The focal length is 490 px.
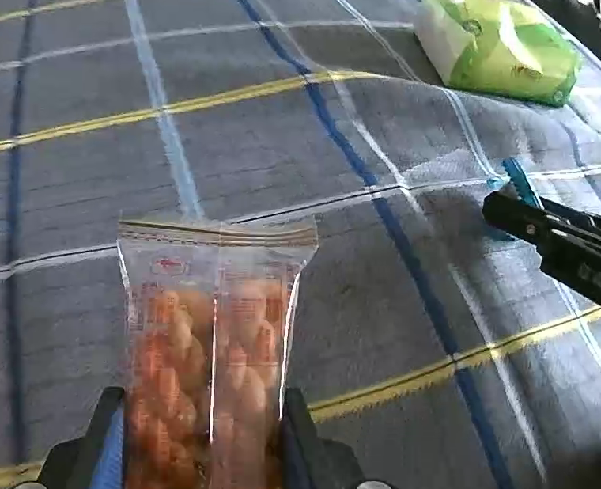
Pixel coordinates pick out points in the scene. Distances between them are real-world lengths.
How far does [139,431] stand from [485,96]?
37.8cm

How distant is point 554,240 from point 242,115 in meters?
0.214

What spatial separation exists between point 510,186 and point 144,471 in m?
0.239

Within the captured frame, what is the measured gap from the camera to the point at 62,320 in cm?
21.2

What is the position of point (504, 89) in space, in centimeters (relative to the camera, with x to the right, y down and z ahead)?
(17.8, -13.1, 37.6)

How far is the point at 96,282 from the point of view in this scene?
0.228 metres

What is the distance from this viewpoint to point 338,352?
0.742 feet

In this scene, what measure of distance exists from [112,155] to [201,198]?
6.7cm

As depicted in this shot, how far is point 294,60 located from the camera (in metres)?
0.366

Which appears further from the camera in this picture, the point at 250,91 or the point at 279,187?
the point at 250,91

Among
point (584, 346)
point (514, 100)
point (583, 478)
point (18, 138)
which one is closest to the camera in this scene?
point (583, 478)

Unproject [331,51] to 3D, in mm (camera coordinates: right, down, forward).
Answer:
(31, -161, 388)

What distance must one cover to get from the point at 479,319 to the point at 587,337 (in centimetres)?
8.0

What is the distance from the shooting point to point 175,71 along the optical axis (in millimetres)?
343

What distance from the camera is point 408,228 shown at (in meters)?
0.277

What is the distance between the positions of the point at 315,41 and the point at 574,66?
0.236 metres

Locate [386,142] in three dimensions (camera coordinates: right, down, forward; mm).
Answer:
(59, -69, 321)

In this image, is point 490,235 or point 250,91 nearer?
point 490,235

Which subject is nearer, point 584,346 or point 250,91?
point 584,346

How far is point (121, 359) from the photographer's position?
0.206m

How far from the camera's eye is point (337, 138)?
0.316 m

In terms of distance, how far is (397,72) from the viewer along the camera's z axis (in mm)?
384

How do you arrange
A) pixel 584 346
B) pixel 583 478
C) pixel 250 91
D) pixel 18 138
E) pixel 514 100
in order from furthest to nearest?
1. pixel 514 100
2. pixel 250 91
3. pixel 18 138
4. pixel 584 346
5. pixel 583 478
